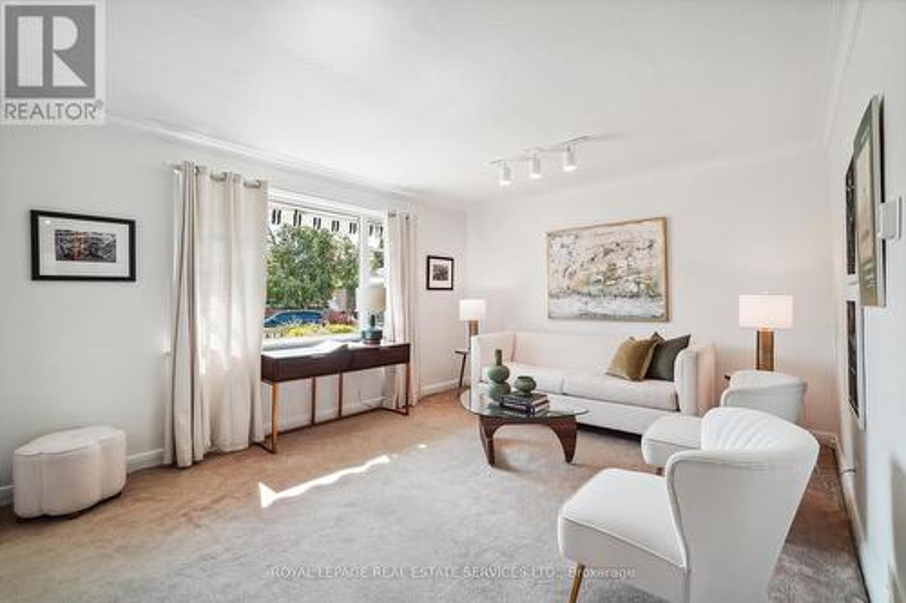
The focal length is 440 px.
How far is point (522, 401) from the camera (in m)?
3.064
